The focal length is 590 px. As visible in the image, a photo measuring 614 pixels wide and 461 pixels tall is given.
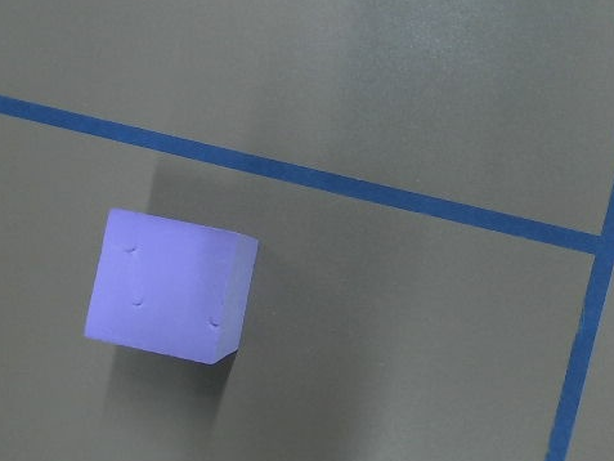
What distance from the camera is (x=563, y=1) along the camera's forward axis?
320mm

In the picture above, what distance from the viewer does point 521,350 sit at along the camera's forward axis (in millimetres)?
310

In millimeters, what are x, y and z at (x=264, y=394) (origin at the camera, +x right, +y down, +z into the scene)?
(-23, 89, 318)

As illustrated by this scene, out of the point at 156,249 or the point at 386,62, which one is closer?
the point at 156,249

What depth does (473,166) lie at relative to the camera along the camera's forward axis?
1.044 feet

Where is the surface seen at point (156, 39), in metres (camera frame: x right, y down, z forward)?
(-0.085, -0.107, 0.337)

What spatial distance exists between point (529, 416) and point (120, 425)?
220 millimetres

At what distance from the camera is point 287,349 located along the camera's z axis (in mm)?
319

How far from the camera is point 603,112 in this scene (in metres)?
0.315

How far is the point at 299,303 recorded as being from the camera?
1.051 ft

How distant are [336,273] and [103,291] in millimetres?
120

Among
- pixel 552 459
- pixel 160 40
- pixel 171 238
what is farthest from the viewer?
pixel 160 40

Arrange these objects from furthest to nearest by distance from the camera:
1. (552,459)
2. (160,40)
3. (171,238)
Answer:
(160,40), (552,459), (171,238)

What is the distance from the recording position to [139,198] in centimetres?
33.1

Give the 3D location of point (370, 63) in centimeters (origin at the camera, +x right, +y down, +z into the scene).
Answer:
(3.4, -9.0, 32.6)

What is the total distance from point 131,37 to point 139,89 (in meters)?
0.030

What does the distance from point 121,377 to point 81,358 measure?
0.025 meters

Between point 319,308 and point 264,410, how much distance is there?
63 millimetres

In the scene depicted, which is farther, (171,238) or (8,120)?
(8,120)

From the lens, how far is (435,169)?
32.0 cm

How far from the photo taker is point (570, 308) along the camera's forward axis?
1.015ft

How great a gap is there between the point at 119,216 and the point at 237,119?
9.5 centimetres

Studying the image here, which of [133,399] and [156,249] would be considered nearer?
[156,249]
